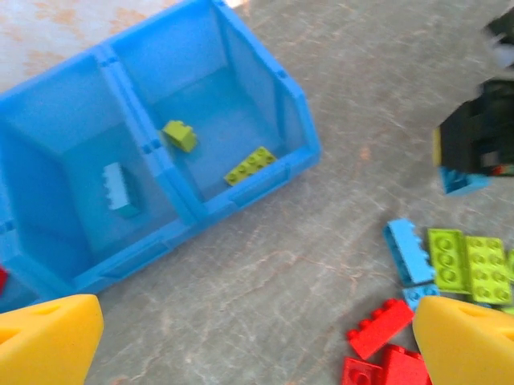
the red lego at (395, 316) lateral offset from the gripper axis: 0.13 m to the right
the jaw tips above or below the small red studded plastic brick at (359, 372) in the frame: above
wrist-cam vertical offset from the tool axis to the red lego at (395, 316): 0.16 m down
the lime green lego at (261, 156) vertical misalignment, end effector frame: 0.06 m down
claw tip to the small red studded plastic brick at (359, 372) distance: 0.25 m
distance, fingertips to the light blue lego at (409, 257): 0.26 m
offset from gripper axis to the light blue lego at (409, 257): 0.15 m to the right; 0.12 m down
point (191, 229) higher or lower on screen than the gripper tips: higher
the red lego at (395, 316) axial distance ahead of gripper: 0.14 m
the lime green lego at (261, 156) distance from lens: 0.39 m
